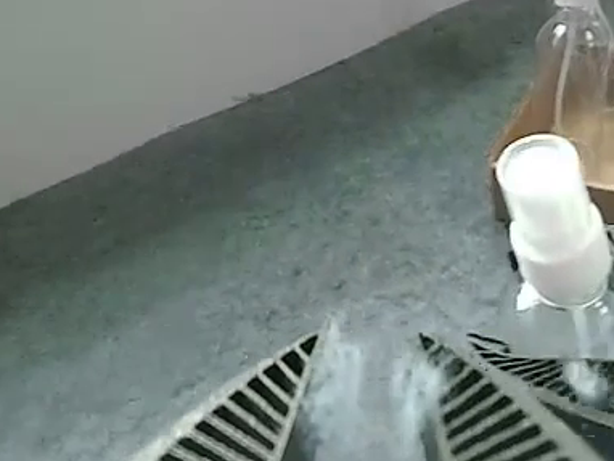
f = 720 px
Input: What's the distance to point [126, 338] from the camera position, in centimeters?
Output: 40.5
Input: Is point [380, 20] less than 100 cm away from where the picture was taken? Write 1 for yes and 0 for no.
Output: 1
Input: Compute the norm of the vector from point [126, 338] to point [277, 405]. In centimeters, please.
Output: 31.2
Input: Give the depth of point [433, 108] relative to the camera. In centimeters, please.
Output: 51.1
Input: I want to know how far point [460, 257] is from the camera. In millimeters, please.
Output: 402
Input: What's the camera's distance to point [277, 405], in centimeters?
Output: 10.9
